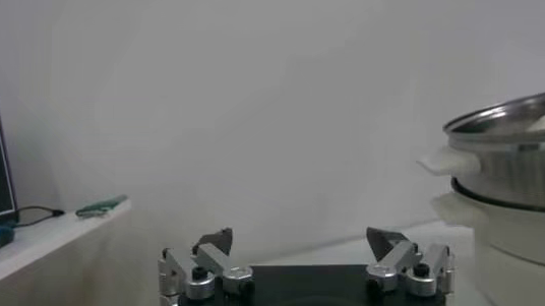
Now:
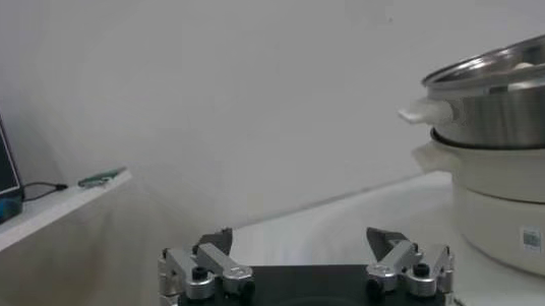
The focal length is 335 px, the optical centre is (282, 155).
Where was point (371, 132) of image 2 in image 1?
[383, 174]
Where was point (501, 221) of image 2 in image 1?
[534, 287]
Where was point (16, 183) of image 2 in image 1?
[12, 206]
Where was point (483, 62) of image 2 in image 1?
[506, 111]
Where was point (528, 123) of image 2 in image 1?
out of view
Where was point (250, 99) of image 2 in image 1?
[260, 132]
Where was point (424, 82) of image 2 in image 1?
[445, 129]
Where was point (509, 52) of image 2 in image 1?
[535, 102]
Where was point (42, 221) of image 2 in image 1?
[33, 254]
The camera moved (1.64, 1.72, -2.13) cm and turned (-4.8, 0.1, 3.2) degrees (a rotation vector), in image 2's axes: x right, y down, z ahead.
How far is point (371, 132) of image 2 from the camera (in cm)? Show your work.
In image 1: (383, 174)
Lens distortion: small
Corrected for the turn = (383, 174) rotated by (4.8, -0.1, -3.2) degrees = (382, 140)
Parallax in x = 382 - 371 = 11 px
Pixels from centre = 382 - 282 = 100 px
Depth = (focal length · move right - pixels from centre · move ahead) / parallax = (335 · 1.64 - 100 · (-2.13)) / 11 = (549.4 - (-213)) / 11 = 762.4 / 11 = 69.3 cm
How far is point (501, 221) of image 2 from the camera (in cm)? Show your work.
In image 1: (534, 287)
Lens distortion: small
Corrected for the turn = (534, 287) rotated by (4.8, -0.1, -3.2) degrees = (532, 242)
Parallax in x = 532 - 501 = 31 px
Pixels from centre = 532 - 282 = 250 px
Depth = (focal length · move right - pixels from centre · move ahead) / parallax = (335 · 1.64 - 250 · (-2.13)) / 31 = (549.4 - (-532.5)) / 31 = 1081.9 / 31 = 34.9 cm
